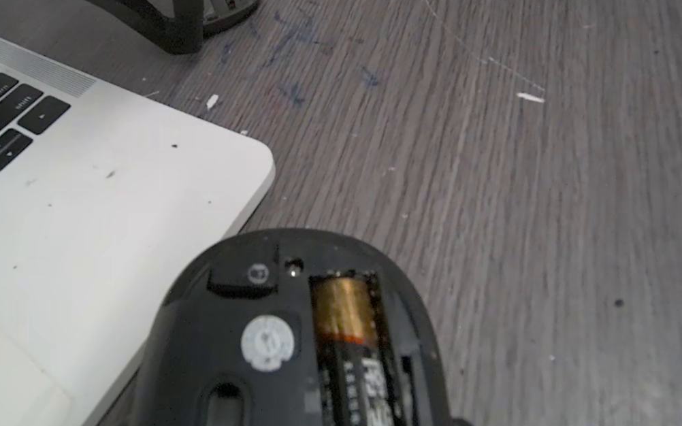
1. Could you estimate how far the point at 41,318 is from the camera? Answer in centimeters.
12.0 centimeters
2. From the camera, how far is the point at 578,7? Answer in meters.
0.191 meters
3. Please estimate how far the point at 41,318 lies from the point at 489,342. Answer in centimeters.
12.0 centimeters
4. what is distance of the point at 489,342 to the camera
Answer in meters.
0.118 meters
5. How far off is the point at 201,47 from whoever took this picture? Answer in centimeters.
19.1 centimeters
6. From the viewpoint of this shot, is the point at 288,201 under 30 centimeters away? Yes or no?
Yes
